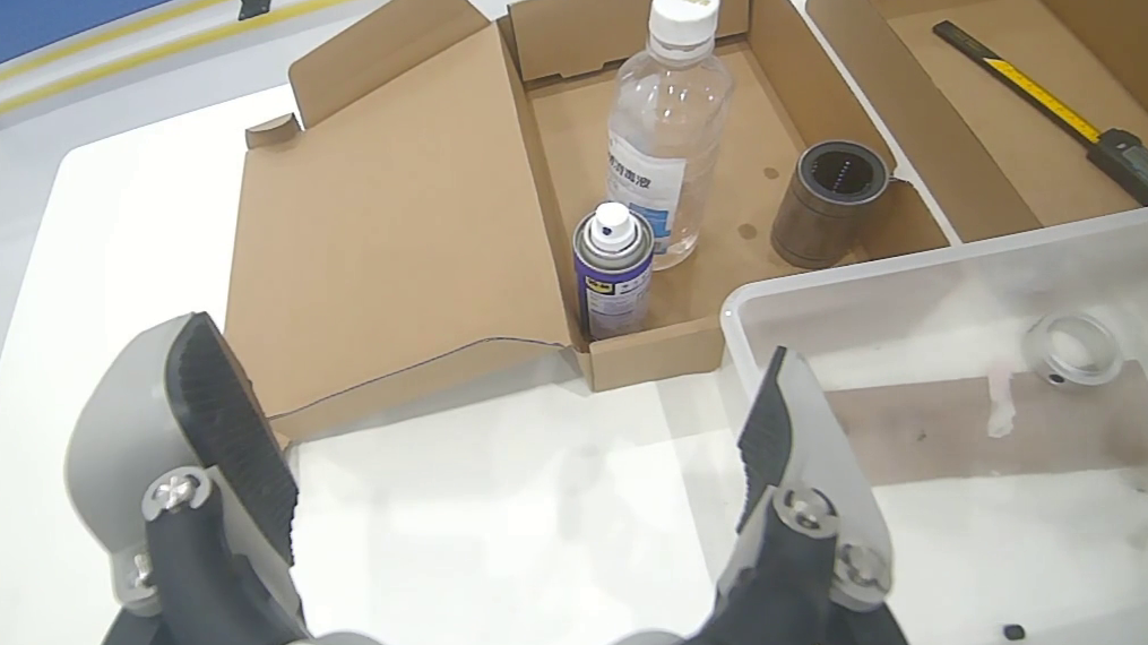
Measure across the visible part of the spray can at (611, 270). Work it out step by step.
Actual size ≈ 4.1 cm
Edges: (576, 273), (651, 268)
Size in the image = √((651 - 576)² + (273 - 268)²) = 75 px
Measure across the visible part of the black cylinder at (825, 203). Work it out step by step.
Actual size ≈ 5.5 cm
Edges: (787, 188), (873, 223)
Size in the image = √((873 - 787)² + (223 - 188)²) = 93 px
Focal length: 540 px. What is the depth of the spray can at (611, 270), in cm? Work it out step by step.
Distance = focal length · actual size / size in the image = 540 · 4.1 / 75 = 29.5 cm
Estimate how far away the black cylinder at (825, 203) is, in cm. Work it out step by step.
Distance = focal length · actual size / size in the image = 540 · 5.5 / 93 = 31.9 cm
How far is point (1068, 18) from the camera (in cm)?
41.6
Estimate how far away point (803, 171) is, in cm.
32.1
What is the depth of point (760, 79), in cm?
44.9
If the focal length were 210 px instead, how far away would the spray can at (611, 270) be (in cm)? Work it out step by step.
Distance = focal length · actual size / size in the image = 210 · 4.1 / 75 = 11.5 cm
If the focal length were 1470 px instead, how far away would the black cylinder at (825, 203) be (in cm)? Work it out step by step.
Distance = focal length · actual size / size in the image = 1470 · 5.5 / 93 = 86.9 cm
